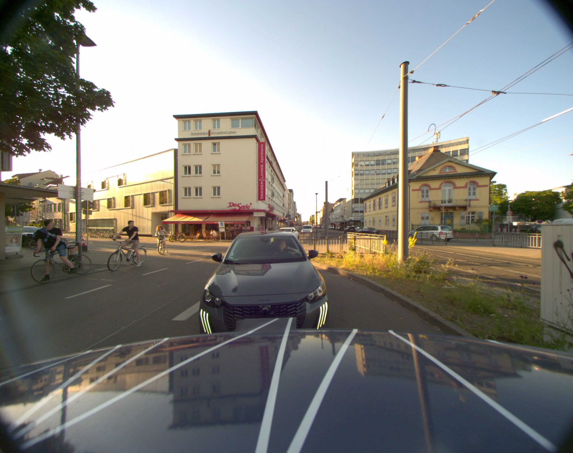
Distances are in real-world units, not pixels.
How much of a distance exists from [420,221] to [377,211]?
15475mm

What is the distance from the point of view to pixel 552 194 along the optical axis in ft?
235

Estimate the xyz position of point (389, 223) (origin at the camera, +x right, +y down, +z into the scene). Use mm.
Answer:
(20332, -1093, 40070)

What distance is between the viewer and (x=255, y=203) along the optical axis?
2550cm

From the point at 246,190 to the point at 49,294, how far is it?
2115 cm

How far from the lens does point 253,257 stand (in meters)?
4.43

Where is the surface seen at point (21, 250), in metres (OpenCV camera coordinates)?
(-13.00, 1.08, 9.84)

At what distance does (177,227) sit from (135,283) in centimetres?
2257

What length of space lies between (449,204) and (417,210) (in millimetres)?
4272

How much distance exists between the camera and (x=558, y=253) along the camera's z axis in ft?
6.60

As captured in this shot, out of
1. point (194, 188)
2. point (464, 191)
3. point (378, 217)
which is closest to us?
point (194, 188)

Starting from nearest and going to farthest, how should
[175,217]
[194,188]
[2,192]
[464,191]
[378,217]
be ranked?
[2,192] < [175,217] < [194,188] < [464,191] < [378,217]

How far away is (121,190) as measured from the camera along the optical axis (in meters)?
32.7

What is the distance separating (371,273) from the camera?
6335mm

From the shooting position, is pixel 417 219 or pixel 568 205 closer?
pixel 417 219

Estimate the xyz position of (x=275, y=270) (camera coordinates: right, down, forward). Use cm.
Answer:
(-19, 65, 312)

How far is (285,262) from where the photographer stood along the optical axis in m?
3.79

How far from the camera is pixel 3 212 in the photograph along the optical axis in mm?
9019

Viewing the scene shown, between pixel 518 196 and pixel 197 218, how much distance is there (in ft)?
376

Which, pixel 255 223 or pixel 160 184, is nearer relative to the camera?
pixel 255 223

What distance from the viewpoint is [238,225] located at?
992 inches

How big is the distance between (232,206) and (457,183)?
32.3 metres

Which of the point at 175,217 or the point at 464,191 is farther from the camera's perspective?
the point at 464,191
